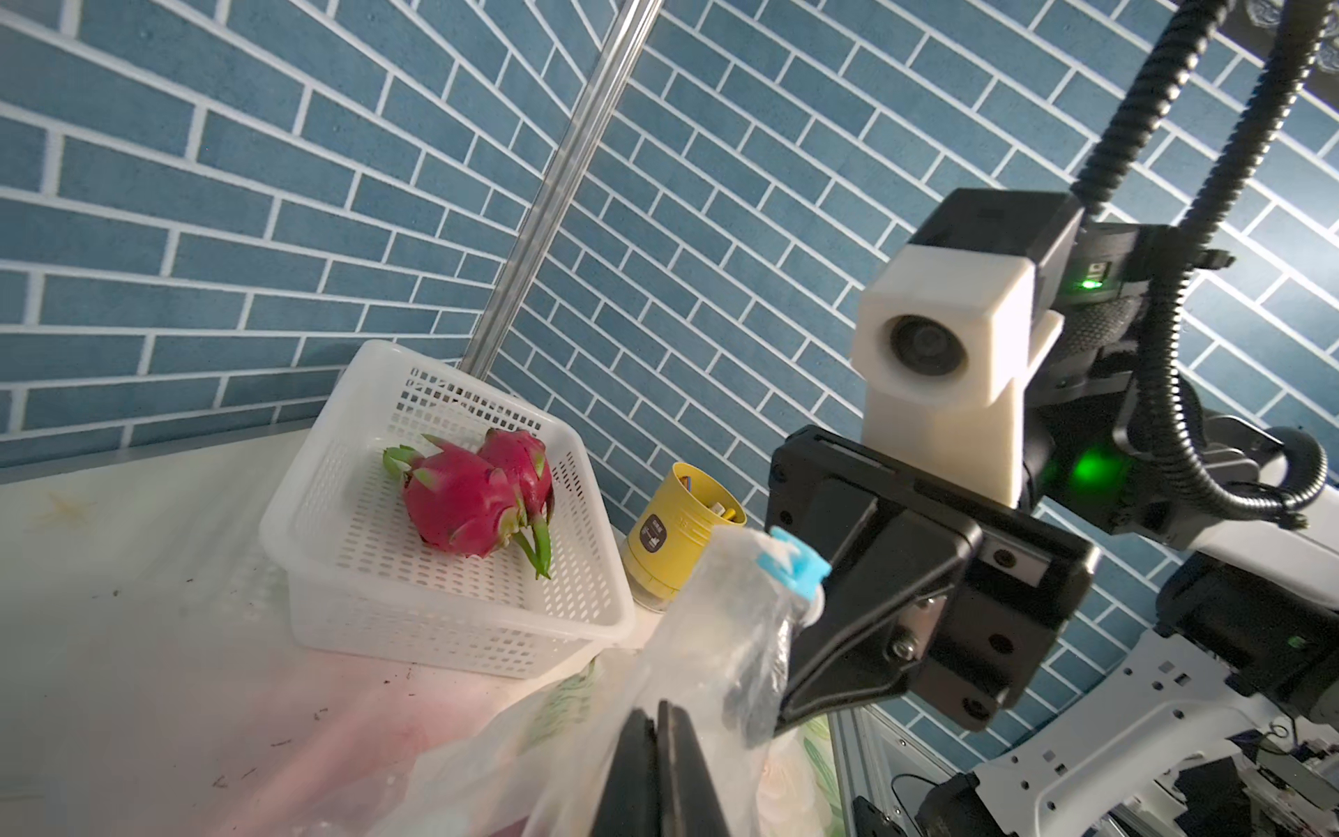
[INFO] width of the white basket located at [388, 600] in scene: 26.3 cm
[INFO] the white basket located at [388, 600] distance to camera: 27.8 cm
